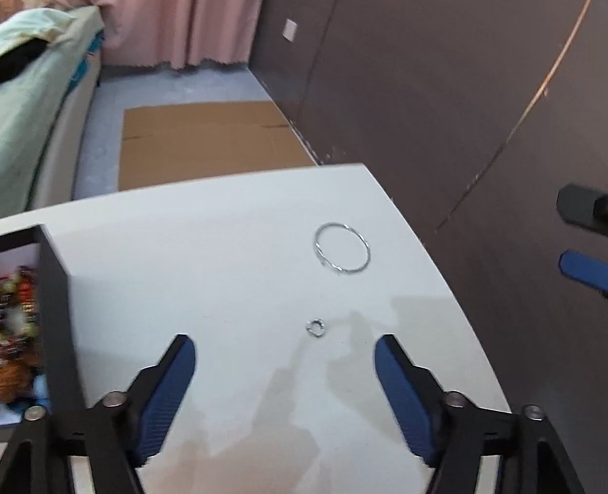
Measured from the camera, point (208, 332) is 7 inches away.
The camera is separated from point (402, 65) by 25 inches.
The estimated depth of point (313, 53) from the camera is 37 inches.
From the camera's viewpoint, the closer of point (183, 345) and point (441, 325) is point (183, 345).
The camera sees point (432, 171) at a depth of 25 inches.
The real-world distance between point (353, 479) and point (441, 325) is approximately 6 inches.
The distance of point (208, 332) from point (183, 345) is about 4 inches.
